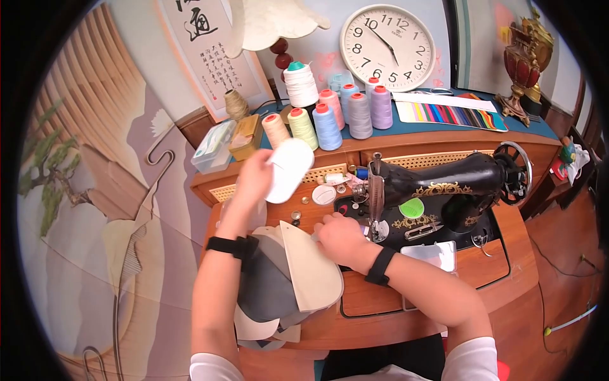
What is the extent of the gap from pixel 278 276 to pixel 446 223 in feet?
1.252

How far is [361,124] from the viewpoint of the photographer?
1.334ft

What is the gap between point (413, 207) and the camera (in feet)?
1.368

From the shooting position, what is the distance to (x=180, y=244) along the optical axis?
924mm

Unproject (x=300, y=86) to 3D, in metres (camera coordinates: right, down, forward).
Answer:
(-0.026, -0.247, 0.350)

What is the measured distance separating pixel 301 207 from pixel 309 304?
244mm

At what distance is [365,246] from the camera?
12.15 inches

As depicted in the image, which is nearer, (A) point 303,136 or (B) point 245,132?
(A) point 303,136

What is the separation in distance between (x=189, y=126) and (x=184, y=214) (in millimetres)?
470

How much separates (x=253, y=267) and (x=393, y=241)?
0.982ft

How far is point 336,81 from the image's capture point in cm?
50.0

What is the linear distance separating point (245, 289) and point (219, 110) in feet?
2.330

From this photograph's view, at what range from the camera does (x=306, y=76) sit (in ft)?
1.114

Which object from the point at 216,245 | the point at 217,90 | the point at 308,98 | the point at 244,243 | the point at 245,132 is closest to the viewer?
the point at 216,245

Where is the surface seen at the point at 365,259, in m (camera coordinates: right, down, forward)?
(0.083, 0.086, 0.295)

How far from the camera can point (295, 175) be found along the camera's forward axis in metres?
0.384

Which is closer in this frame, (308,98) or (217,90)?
(308,98)

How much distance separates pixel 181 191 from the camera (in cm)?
86.6

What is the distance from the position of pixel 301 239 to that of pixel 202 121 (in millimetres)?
738

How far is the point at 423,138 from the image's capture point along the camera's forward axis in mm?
396

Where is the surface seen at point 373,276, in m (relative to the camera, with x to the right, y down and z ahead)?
(0.092, 0.109, 0.277)

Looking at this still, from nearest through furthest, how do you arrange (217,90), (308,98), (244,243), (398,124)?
1. (244,243)
2. (308,98)
3. (398,124)
4. (217,90)

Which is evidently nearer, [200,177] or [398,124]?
[398,124]
